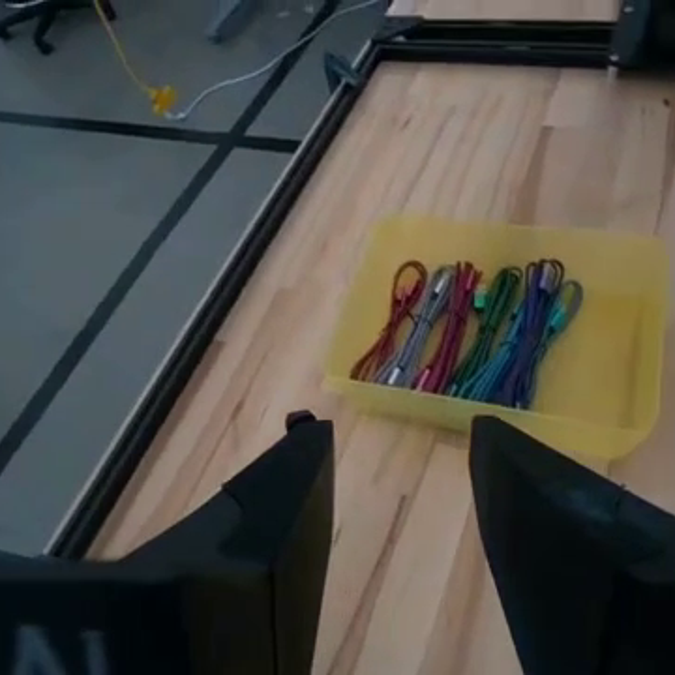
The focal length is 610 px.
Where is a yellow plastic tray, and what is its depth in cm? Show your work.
Location: (589, 415)
Edges: (340, 315), (662, 353)
Size in the image = sqrt((662 - 340)**2 + (353 - 315)**2) = 324 px
Real size ~ 27.1 cm
Depth = focal length * real size / size in the image = 610 * 27.1 / 324 = 51.0 cm
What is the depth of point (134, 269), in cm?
209.9
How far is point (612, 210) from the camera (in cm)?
62.2
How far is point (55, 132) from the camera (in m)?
2.73
